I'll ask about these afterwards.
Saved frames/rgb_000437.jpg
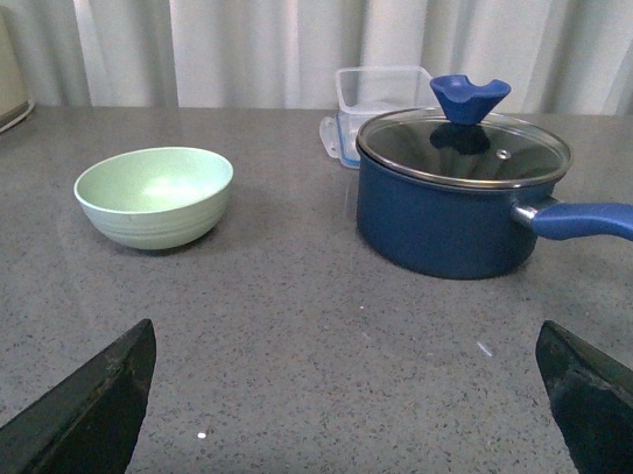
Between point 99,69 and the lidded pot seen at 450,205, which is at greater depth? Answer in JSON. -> {"value": "point 99,69"}
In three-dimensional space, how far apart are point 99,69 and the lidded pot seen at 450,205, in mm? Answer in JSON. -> {"value_mm": 646}
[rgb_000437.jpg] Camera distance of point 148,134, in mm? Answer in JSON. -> {"value_mm": 648}
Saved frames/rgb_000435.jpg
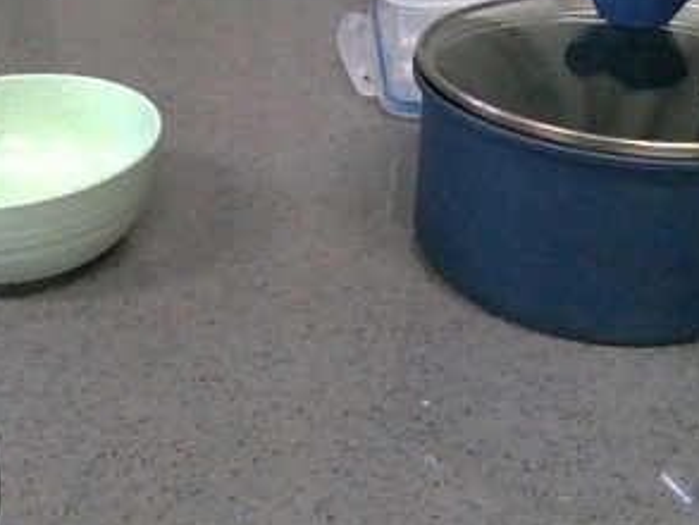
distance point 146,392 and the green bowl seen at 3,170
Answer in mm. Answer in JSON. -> {"value_mm": 170}
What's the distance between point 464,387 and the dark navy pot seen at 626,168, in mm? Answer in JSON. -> {"value_mm": 97}
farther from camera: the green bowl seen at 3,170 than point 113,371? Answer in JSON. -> {"value": true}
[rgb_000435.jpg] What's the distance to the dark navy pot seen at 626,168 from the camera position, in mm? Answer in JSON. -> {"value_mm": 326}
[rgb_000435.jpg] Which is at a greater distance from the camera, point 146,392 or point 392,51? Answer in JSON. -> {"value": "point 392,51"}
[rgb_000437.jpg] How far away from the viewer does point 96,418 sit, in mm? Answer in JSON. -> {"value_mm": 75}
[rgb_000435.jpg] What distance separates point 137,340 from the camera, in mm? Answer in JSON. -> {"value_mm": 368}
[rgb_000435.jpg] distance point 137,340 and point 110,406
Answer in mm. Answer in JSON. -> {"value_mm": 39}
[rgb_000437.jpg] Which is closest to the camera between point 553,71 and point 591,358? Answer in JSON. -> {"value": "point 591,358"}
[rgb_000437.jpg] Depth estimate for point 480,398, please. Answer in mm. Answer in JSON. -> {"value_mm": 277}
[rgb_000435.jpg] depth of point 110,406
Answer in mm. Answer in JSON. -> {"value_mm": 335}
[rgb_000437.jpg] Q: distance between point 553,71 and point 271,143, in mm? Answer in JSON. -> {"value_mm": 492}
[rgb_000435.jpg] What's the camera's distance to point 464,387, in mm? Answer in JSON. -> {"value_mm": 352}
